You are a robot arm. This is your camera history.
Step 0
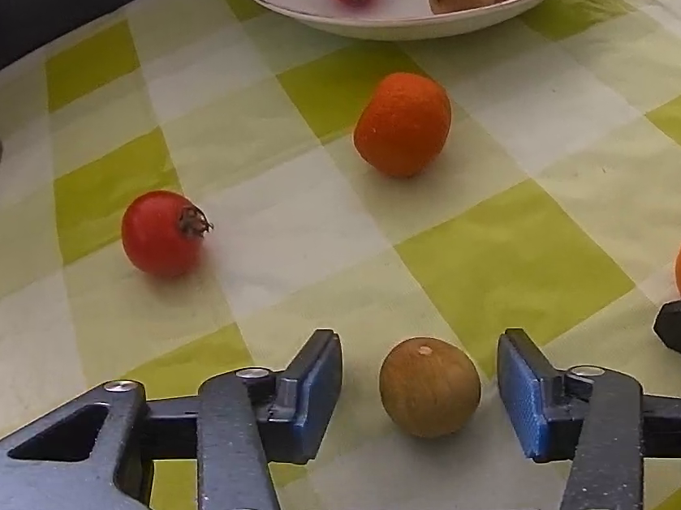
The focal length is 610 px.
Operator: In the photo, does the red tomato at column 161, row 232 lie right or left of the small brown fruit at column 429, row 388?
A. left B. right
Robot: A
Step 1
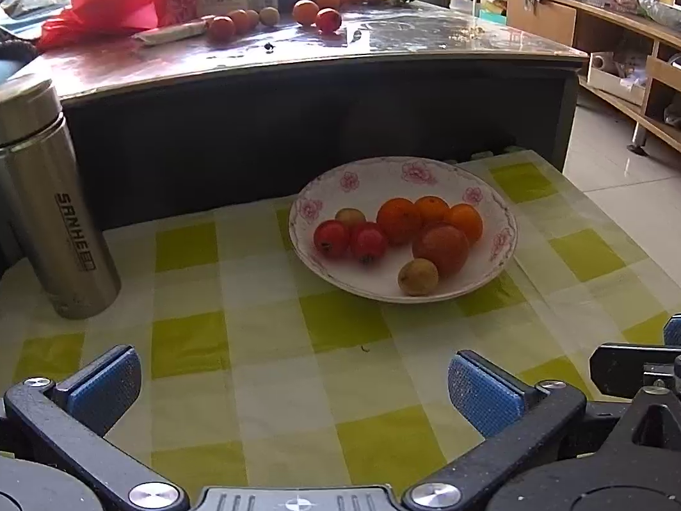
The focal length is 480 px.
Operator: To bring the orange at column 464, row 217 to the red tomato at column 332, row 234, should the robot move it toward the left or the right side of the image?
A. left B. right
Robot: A
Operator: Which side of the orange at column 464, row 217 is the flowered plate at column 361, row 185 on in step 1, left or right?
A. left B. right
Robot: A
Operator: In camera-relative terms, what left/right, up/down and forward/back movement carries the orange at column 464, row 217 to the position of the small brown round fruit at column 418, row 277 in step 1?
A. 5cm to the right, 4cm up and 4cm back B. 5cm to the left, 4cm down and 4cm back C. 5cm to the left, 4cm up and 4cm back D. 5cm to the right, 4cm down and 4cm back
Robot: B
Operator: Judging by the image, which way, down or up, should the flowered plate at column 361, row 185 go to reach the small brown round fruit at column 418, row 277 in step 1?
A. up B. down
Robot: B
